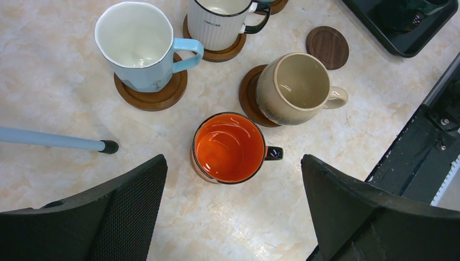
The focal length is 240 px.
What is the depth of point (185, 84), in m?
0.375
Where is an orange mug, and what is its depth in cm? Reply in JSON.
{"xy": [230, 152], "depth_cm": 36.1}
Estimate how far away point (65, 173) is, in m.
0.323
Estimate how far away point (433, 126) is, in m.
0.463
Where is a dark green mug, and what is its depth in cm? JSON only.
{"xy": [403, 13], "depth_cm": 43.7}
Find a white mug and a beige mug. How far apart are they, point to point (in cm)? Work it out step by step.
White mug: pixel (216, 16), depth ≈ 30.2 cm
Beige mug: pixel (296, 92), depth ≈ 37.2 cm
Gap across the image ≈ 15.0 cm
Depth gap = 37.2 - 30.2 = 7.0 cm
Distance = √(gap across the image² + depth gap²) = √(15.0² + 7.0²) = 16.6 cm
